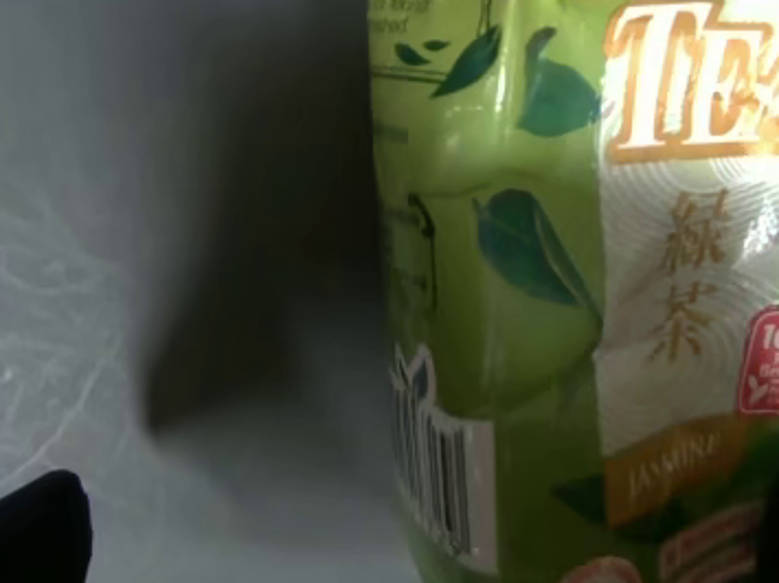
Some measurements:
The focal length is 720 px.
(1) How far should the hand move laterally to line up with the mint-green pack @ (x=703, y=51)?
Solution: Right by 2.7 cm.
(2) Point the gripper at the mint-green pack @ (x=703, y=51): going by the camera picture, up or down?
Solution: Up.
